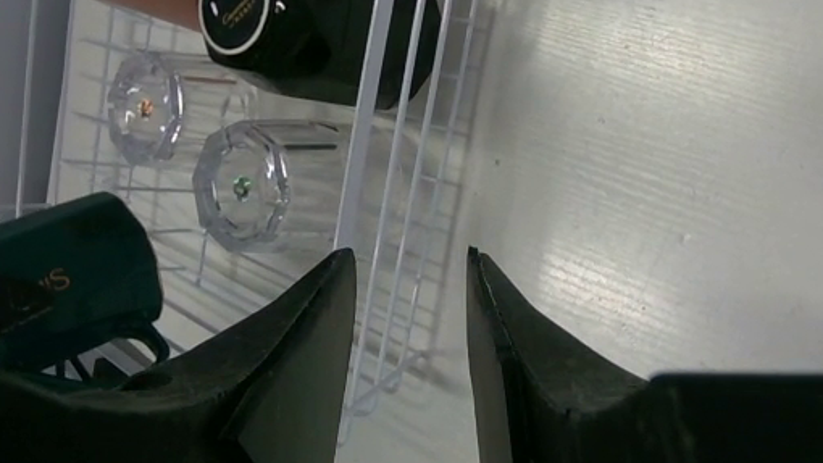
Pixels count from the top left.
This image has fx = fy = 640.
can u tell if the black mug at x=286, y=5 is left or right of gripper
left
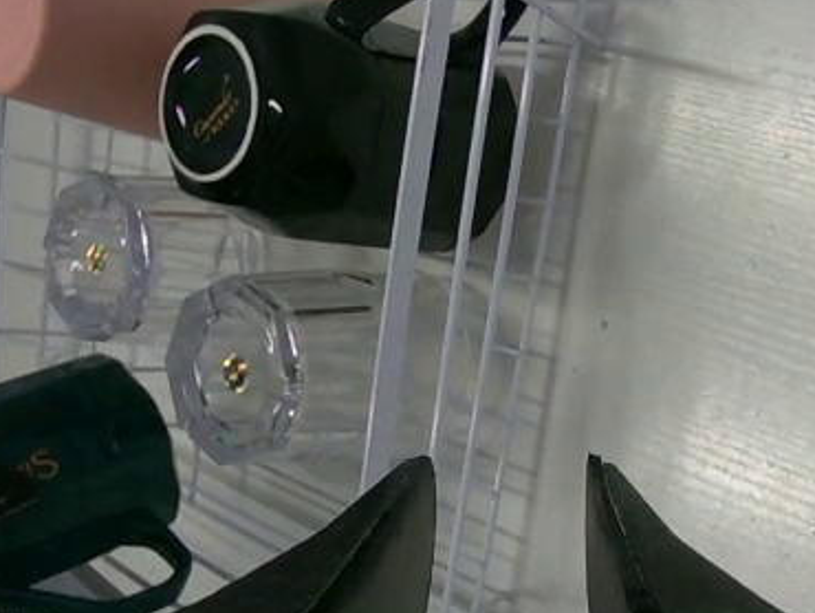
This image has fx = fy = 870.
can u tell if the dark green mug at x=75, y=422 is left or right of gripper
left
